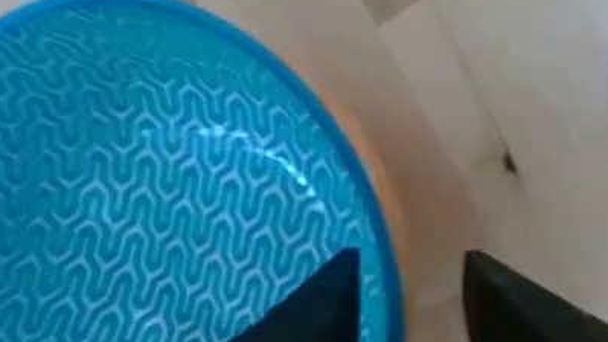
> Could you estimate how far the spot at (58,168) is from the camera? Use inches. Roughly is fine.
6
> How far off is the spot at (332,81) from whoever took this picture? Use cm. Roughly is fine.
14
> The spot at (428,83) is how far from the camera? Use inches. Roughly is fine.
5
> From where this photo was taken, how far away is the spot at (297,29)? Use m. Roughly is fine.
0.14
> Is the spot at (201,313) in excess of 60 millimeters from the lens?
yes
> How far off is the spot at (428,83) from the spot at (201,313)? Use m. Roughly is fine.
0.09
